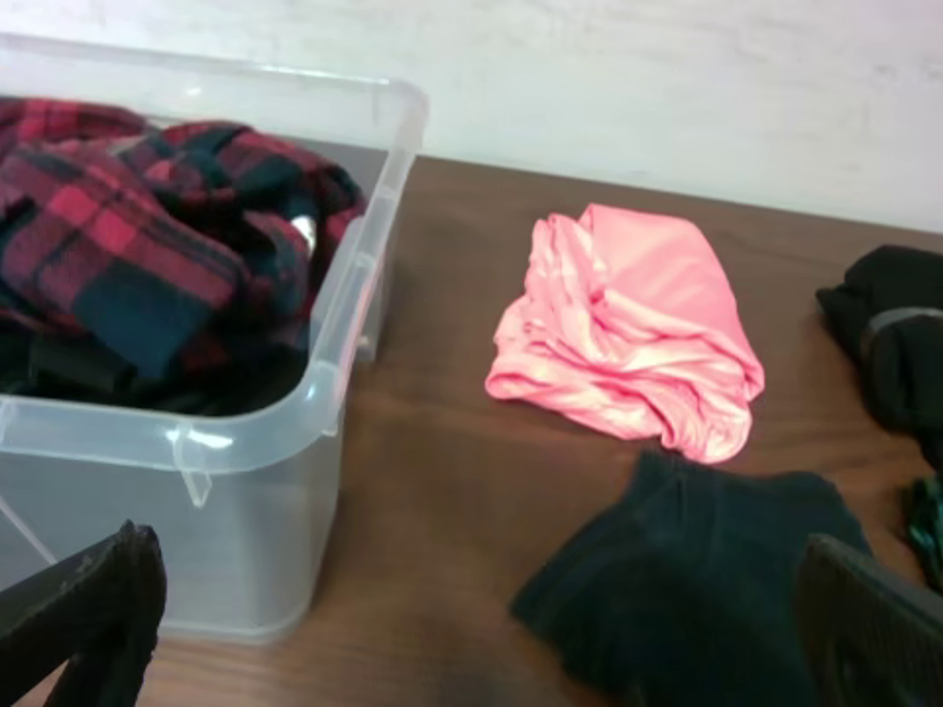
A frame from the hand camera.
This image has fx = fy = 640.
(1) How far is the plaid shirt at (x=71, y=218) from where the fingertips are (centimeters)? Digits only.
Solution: 19.8
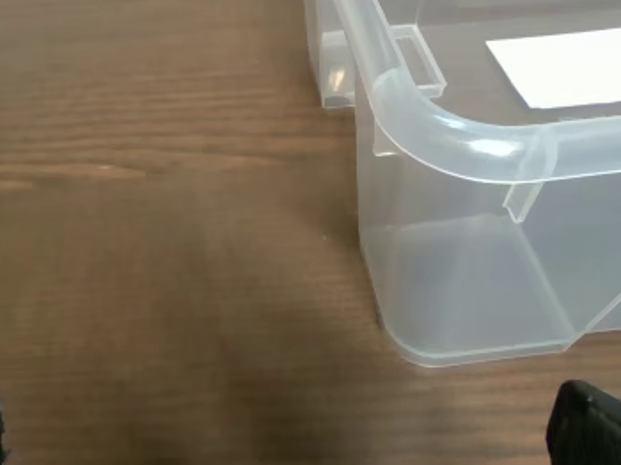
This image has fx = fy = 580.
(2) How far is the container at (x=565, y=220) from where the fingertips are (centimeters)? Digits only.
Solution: 11.8
